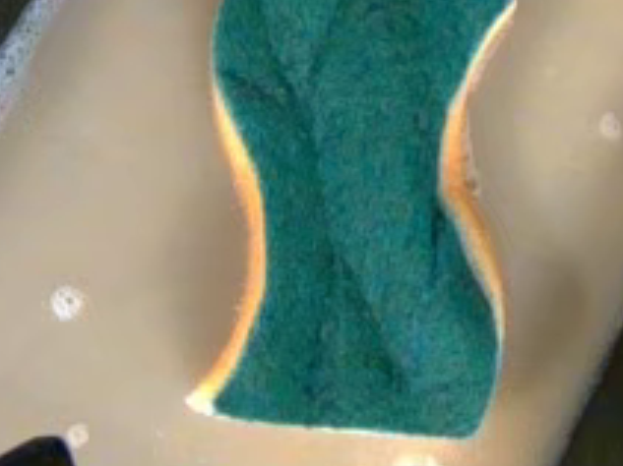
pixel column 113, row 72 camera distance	26.4 cm
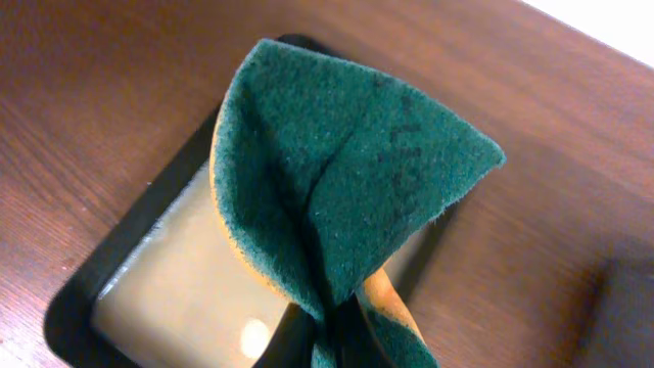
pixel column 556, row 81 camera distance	32.9 cm
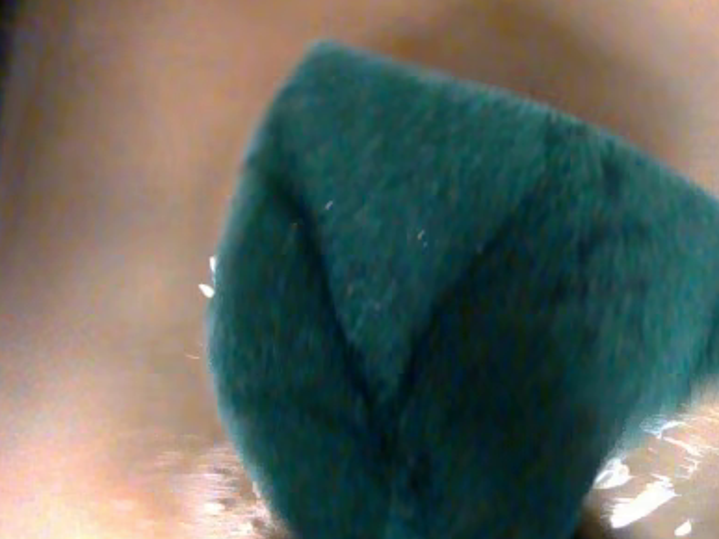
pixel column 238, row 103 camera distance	9.7 cm
